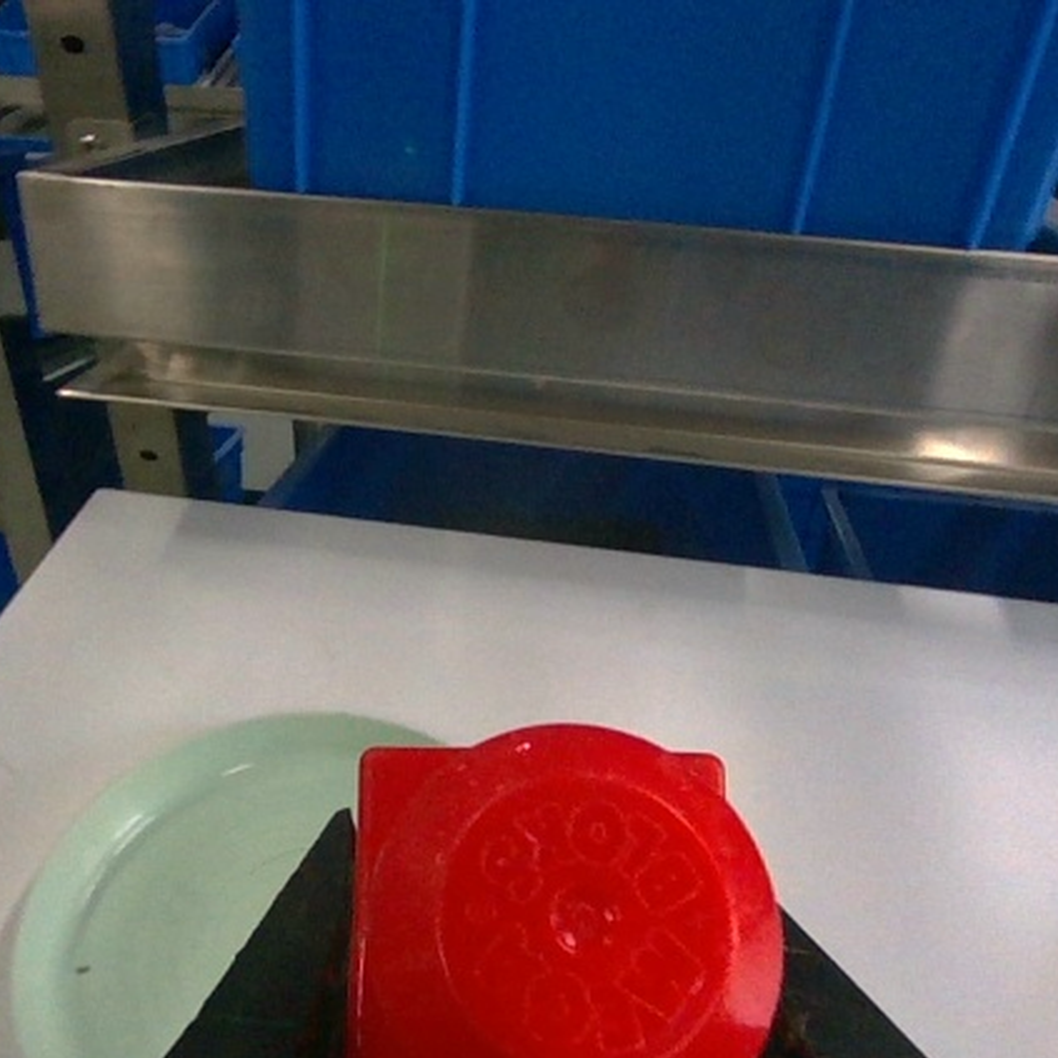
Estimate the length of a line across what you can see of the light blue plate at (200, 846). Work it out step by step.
Physical span ≈ 15.9 cm
Edge pixels: (22, 1052), (314, 715)
Apparent span = sqrt((314 - 22)^2 + (1052 - 715)^2) = 446 px
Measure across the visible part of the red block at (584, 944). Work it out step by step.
Physical span ≈ 3.0 cm
Edge pixels: (354, 932), (781, 956)
Apparent span = sqrt((781 - 354)^2 + (956 - 932)^2) = 428 px
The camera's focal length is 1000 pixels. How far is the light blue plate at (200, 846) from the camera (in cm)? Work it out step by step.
Depth = focal length * physical span / apparent span = 1000 * 15.9 / 446 = 35.7 cm
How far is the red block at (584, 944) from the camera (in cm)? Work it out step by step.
Depth = focal length * physical span / apparent span = 1000 * 3.0 / 428 = 7.0 cm
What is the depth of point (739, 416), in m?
0.45
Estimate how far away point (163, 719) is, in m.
0.43
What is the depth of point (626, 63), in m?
0.38
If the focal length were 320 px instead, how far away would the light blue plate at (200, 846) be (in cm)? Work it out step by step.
Depth = focal length * physical span / apparent span = 320 * 15.9 / 446 = 11.4 cm
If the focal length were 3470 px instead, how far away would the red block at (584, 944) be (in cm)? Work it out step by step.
Depth = focal length * physical span / apparent span = 3470 * 3.0 / 428 = 24.3 cm
